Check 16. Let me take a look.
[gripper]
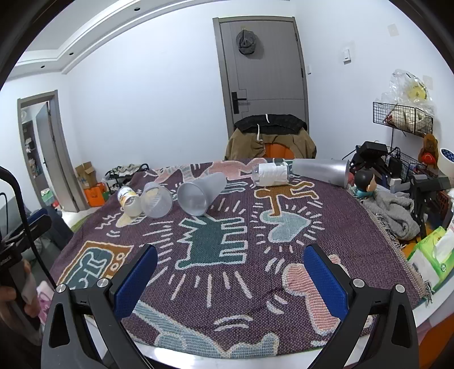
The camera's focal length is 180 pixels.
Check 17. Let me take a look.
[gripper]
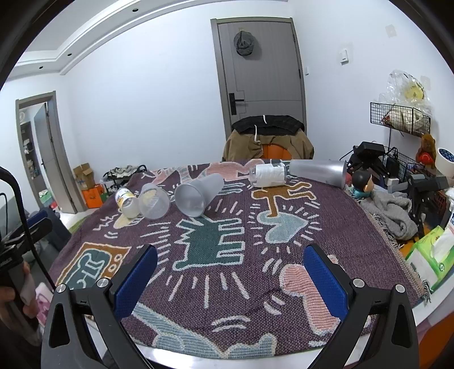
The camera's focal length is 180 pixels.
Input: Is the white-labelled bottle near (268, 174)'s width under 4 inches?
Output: Yep.
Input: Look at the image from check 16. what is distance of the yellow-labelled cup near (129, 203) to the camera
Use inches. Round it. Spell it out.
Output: Seventeen inches.
